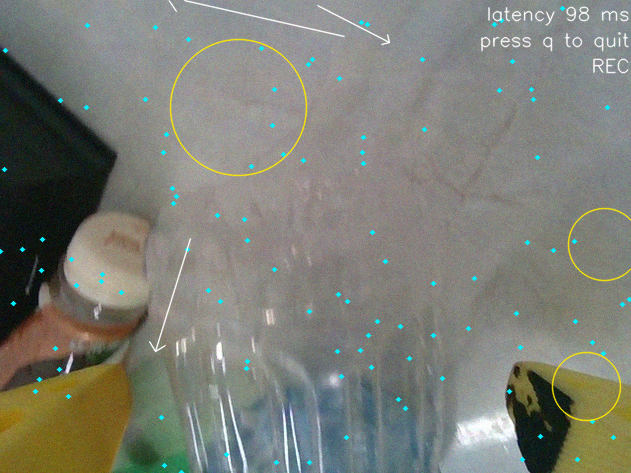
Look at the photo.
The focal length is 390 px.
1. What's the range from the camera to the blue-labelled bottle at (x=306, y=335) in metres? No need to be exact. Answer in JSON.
{"estimate_m": 0.13}
